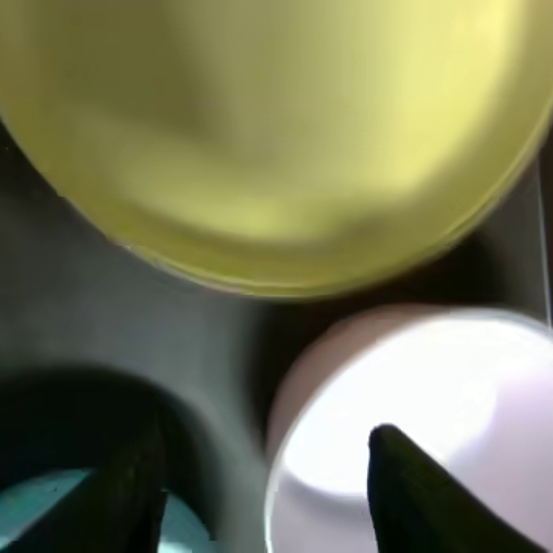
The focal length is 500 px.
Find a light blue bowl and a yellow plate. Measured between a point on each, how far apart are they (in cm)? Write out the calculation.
Light blue bowl: at (9, 513), depth ≈ 16.6 cm
Yellow plate: at (286, 140), depth ≈ 16.5 cm
Offset across the image ≈ 15.6 cm
Depth offset = 16.6 - 16.5 = 0.1 cm
Distance = sqrt(offset across the image^2 + depth offset^2) = sqrt(15.6^2 + 0.1^2) = 15.6 cm
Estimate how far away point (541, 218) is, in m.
0.193
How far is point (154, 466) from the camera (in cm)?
8.5
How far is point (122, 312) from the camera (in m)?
0.169
